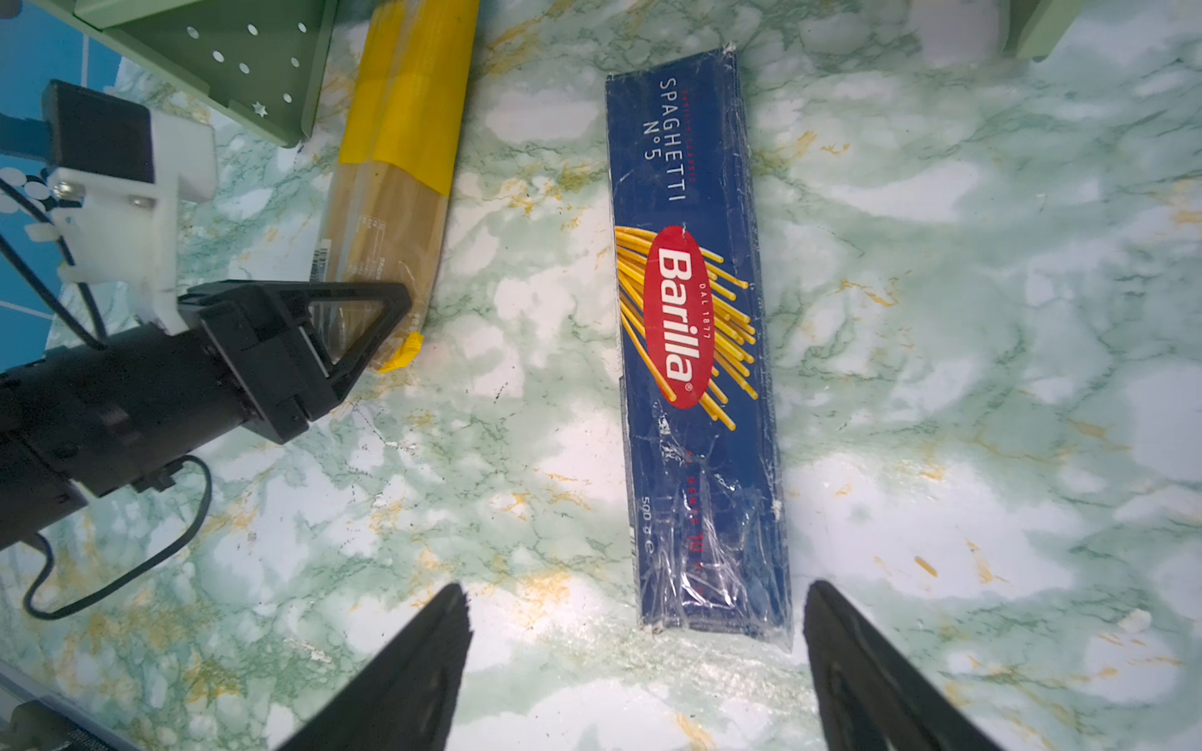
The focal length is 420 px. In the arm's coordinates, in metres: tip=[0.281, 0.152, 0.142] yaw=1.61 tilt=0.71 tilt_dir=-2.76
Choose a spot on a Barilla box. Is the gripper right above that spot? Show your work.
Barilla box: pixel (707, 514)
Spot straight below the gripper: (689, 530)
Error right in the picture: about 0.008 m
Error up in the picture: about 0.007 m
Picture right, in the arm's axes = (cos(yaw), sin(yaw)) = (cos(1.61), sin(1.61)) = (-0.039, 0.999)
Picture up, in the arm's axes = (-sin(yaw), cos(yaw)) = (-0.999, -0.039)
Move = error right * picture right + error up * picture up = 0.008 * (-0.039, 0.999) + 0.007 * (-0.999, -0.039) = (-0.007, 0.008) m
New position = tip + move = (0.281, 0.152) + (-0.007, 0.008) = (0.274, 0.160) m
Distance to move = sqrt((-0.007)^2 + 0.008^2) = 0.011 m
Lined up (within 0.02 m)? 0.011 < 0.02, so yes
